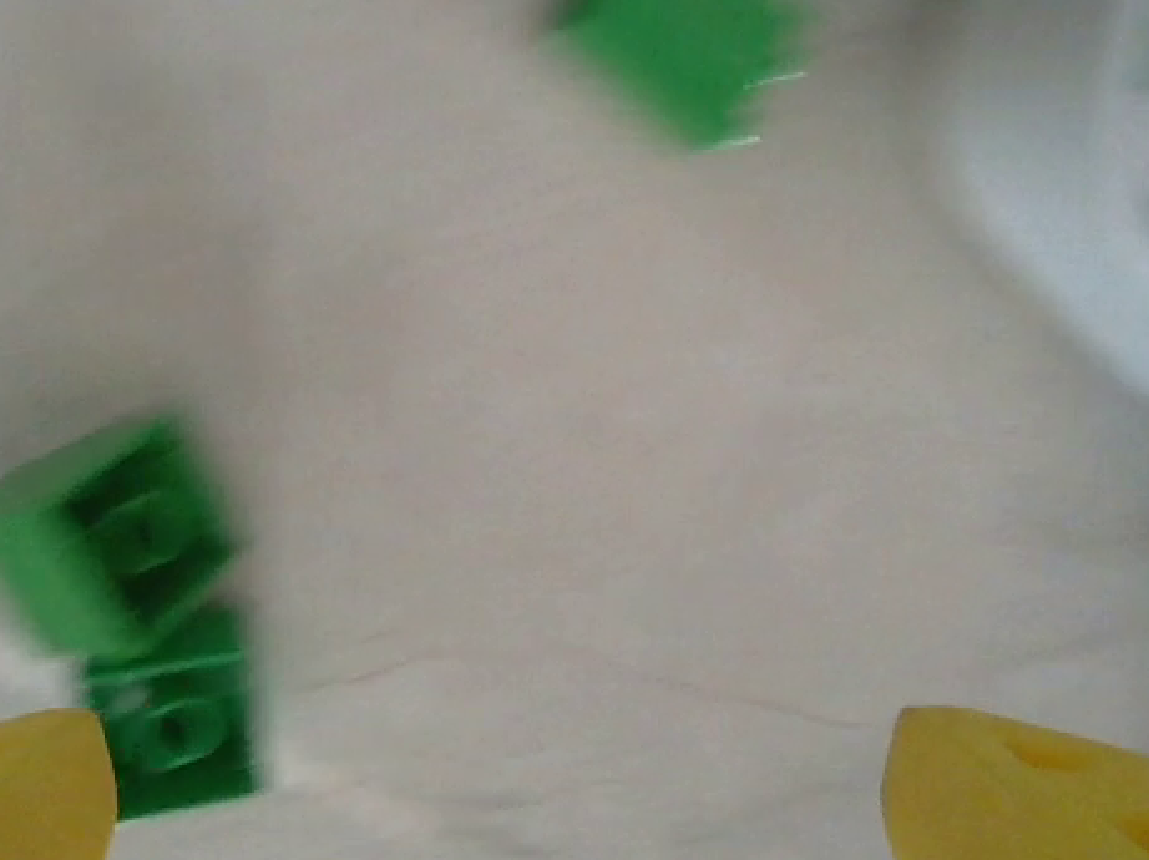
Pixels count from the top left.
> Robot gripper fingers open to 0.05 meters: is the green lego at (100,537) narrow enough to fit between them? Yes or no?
yes
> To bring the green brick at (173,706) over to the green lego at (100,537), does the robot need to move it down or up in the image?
up
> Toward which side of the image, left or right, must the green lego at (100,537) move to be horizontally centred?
right
